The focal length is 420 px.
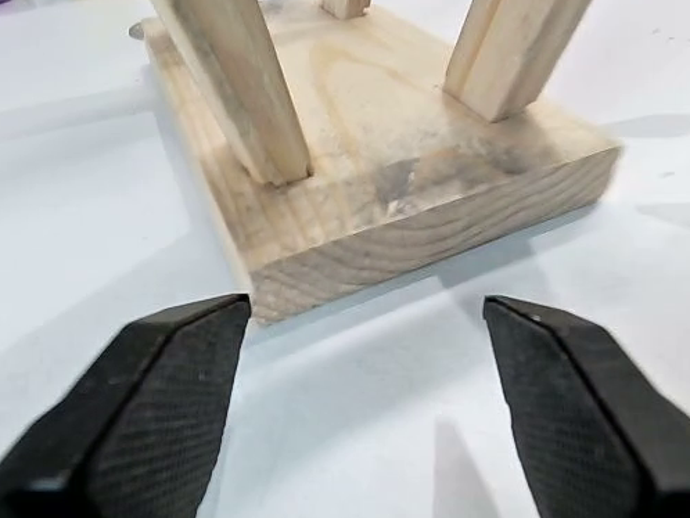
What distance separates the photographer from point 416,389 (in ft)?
0.378

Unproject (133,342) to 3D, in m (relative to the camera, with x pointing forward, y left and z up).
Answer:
(0.067, 0.033, -0.013)

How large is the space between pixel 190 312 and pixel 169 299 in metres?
0.071

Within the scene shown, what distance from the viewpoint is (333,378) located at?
0.391 ft

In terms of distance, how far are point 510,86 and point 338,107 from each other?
0.213ft

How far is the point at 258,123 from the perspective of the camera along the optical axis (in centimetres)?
12.6

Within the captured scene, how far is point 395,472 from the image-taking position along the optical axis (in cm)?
9.9

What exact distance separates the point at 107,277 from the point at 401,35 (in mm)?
188

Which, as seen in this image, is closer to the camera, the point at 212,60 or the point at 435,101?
the point at 212,60

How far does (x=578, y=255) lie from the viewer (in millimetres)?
149

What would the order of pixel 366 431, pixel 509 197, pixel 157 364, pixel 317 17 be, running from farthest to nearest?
pixel 317 17 > pixel 509 197 > pixel 366 431 > pixel 157 364

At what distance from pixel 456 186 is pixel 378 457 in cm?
8.6

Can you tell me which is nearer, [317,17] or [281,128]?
[281,128]

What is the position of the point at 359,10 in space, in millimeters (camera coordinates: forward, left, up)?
(257, -9, 148)

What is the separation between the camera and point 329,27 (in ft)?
0.823

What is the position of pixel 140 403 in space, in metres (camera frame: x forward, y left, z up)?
(0.059, 0.028, -0.020)

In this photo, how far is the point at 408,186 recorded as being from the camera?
5.39 inches

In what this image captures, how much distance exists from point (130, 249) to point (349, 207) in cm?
8.8

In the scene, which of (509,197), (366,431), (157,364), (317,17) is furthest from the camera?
(317,17)

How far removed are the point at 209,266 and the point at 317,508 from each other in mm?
92

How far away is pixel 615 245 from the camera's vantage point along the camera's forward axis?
152mm

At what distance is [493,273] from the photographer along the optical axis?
0.477 ft
